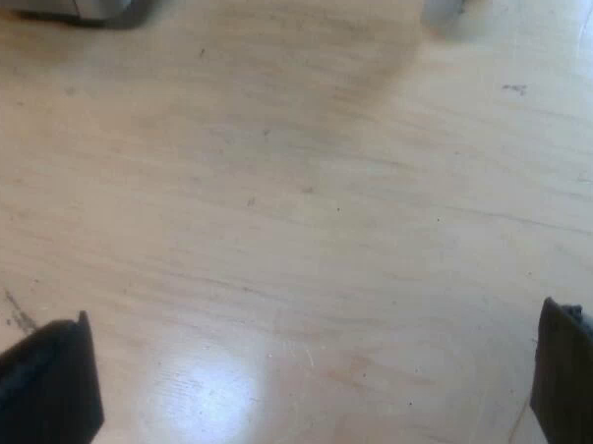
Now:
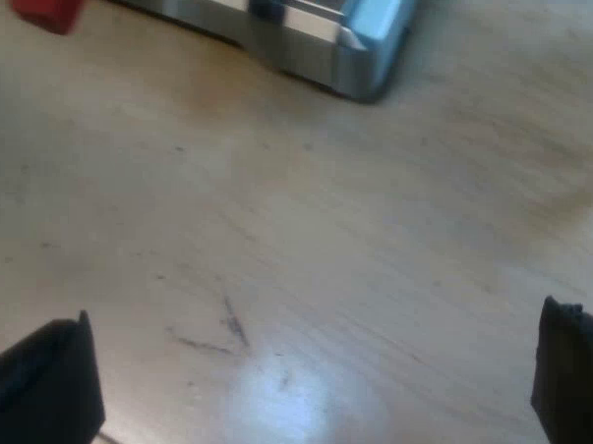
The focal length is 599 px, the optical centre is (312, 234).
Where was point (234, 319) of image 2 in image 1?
[23, 314]
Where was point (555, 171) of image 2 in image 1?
[348, 50]
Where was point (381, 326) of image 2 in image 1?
[202, 268]
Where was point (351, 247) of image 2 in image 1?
[147, 189]
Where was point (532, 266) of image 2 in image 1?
[349, 155]
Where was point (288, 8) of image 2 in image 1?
out of view
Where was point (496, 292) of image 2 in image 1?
[318, 193]
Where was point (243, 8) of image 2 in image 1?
out of view
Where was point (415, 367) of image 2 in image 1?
[251, 301]
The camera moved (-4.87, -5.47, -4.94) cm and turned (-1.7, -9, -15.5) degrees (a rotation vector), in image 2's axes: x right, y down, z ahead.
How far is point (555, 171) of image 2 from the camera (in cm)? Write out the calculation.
Match in image 1: (348, 50)
Lens distortion: small
Without the rotation = (348, 50) rotated by (1.7, 9, 15.5) degrees = (497, 55)
Disparity in y = 55 − 171 = -116 px
Pixels from centre = 55 − 234 = -179 px
Depth = (focal length × move down − pixels from centre × move ahead) ÷ disparity = (599 × (-5.47) − (-179) × (-4.94)) ÷ (-116) = (-3276.53 − 884.26) ÷ (-116) = -4160.79 ÷ (-116) = 35.9 cm
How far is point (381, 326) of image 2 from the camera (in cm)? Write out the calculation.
Match in image 1: (202, 268)
Lens distortion: small
Without the rotation = (202, 268) rotated by (1.7, 9, 15.5) degrees = (294, 232)
Disparity in y = 232 − 326 = -94 px
Pixels from centre = 232 − 234 = -2 px
Depth = (focal length × move down − pixels from centre × move ahead) ÷ disparity = (599 × (-5.47) − (-2) × (-4.94)) ÷ (-94) = (-3276.53 − 9.88) ÷ (-94) = -3286.41 ÷ (-94) = 35.0 cm
